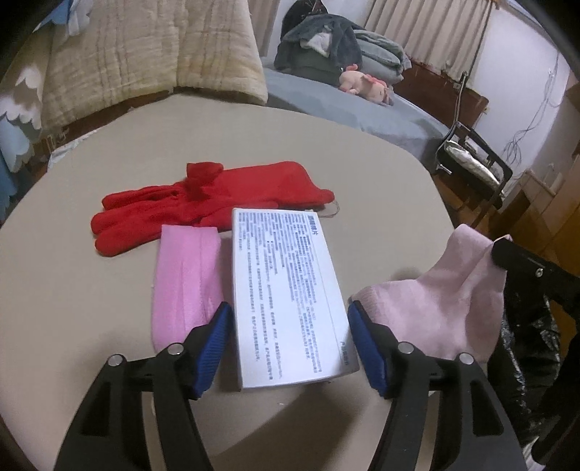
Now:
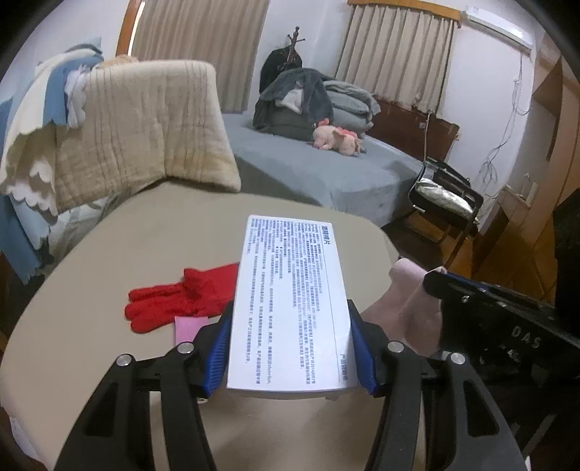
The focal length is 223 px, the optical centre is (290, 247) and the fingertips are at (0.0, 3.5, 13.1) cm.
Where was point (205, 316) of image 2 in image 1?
[211, 227]
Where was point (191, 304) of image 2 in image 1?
[192, 209]
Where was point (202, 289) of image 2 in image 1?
[210, 189]
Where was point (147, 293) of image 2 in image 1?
[129, 197]
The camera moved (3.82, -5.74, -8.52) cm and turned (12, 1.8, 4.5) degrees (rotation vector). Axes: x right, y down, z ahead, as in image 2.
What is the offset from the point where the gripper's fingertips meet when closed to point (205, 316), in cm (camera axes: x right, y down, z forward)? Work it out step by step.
Match in image 1: (211, 227)
Lens distortion: too large to triangulate
Depth by eye ~ 23.2 cm
Right of the camera ~ -9.7 cm
Down from the camera ~ 7.9 cm
From the fingertips = (right, down, depth) - fingertips = (-9.7, 7.9, 23.2) - (0.0, 3.5, 13.1) = (-9.7, 4.4, 10.1) cm
Between the fingers? no
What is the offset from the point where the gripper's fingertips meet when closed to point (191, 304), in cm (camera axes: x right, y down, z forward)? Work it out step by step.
Match in image 1: (192, 209)
Lens distortion: too large to triangulate
Depth by eye ~ 23.4 cm
Right of the camera ~ -11.4 cm
Down from the camera ~ 6.7 cm
From the fingertips = (right, down, depth) - fingertips = (-11.4, 6.7, 23.4) - (0.0, 3.5, 13.1) = (-11.4, 3.2, 10.3) cm
Between the fingers? no
